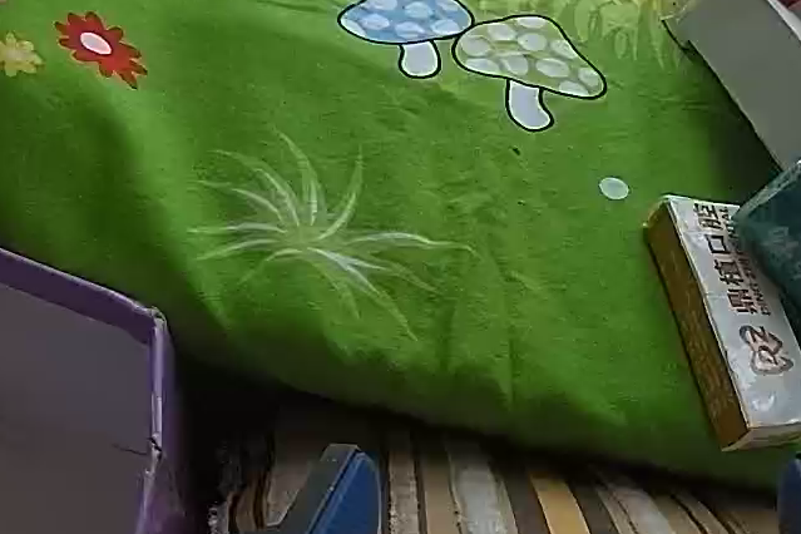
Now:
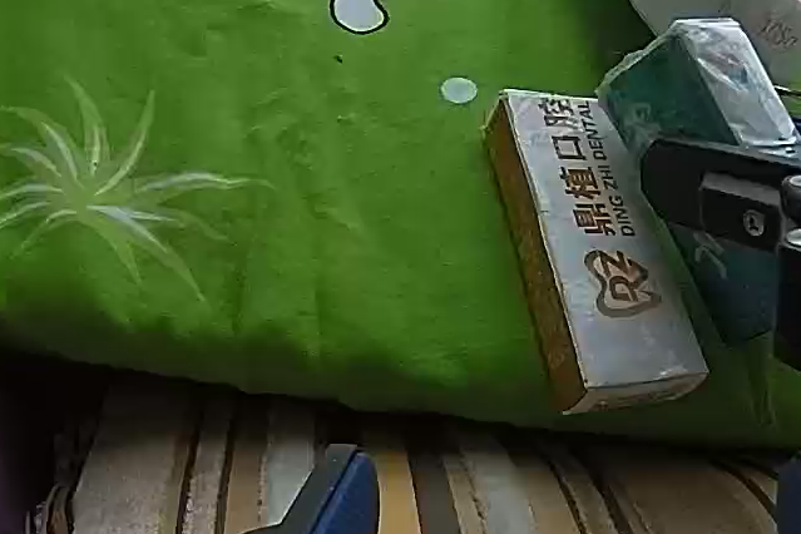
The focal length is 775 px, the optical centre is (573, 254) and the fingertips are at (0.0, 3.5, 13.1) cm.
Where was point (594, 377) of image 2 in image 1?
[754, 420]
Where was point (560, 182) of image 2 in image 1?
[716, 271]
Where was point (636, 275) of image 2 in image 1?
[774, 345]
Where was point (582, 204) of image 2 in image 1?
[733, 290]
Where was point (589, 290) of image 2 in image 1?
[745, 355]
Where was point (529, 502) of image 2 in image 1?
[672, 526]
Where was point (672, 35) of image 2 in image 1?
out of view
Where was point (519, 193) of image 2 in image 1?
[682, 277]
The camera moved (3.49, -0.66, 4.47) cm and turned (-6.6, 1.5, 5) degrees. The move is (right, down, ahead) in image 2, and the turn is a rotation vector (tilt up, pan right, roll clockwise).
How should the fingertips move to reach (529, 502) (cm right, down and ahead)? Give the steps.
In image 1: (672, 526)
Lens distortion: small
Corrected for the turn = (672, 526) rotated by (6.6, -1.5, -5) degrees = (667, 420)
Shift in x = 667 - 529 = 138 px
Pixels from centre = 667 - 573 = 94 px
Depth = (focal length · move right - pixels from centre · move ahead) / shift = (775 · 3.49 - 94 · 4.47) / 138 = (2704.75 - 420.18) / 138 = 2284.57 / 138 = 16.6 cm
Right of the camera ≈ -1.0 cm
Down from the camera ≈ 5.5 cm
From the fingertips = (right, down, depth) - fingertips = (-1.0, 5.5, 16.6) - (0.0, 3.5, 13.1) = (-1.0, 2.0, 3.5) cm
If I closed now, would that point be between the fingertips? no
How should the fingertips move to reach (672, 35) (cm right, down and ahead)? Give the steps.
In image 1: out of view, so can't triangulate
Depth ≈ 17.1 cm
Right of the camera ≈ 2.3 cm
Down from the camera ≈ -5.0 cm
From the fingertips = (right, down, depth) - fingertips = (2.3, -5.0, 17.1) - (0.0, 3.5, 13.1) = (2.3, -8.5, 4.0) cm
If I closed now, would that point be between the fingertips? no
